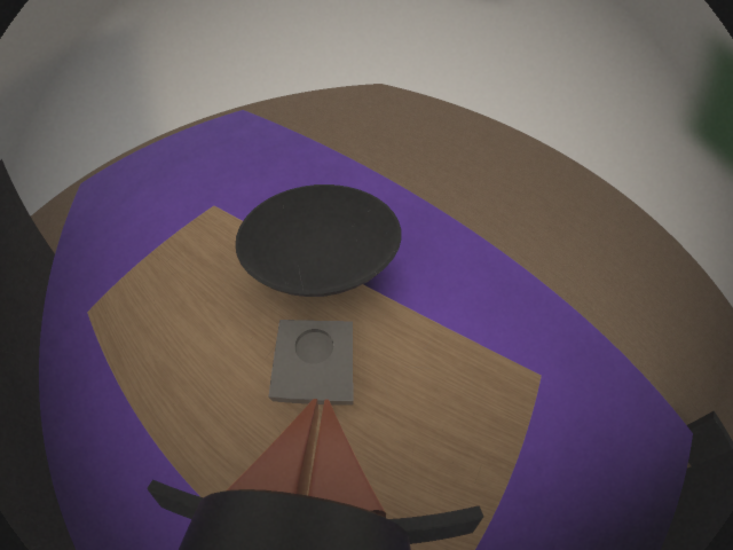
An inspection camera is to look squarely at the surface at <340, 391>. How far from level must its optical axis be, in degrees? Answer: 90
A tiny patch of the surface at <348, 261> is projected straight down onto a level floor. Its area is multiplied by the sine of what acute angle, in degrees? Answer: 89
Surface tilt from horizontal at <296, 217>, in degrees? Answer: 42
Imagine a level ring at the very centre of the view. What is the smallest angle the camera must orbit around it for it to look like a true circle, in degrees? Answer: 41
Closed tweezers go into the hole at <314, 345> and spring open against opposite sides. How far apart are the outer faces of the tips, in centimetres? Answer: 2.8
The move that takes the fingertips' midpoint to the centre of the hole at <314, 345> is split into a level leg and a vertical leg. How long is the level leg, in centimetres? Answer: 5.1
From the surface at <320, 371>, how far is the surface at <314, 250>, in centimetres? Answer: 12.6
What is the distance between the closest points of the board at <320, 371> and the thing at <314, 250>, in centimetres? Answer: 1.8
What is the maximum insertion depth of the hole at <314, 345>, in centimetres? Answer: 0.5
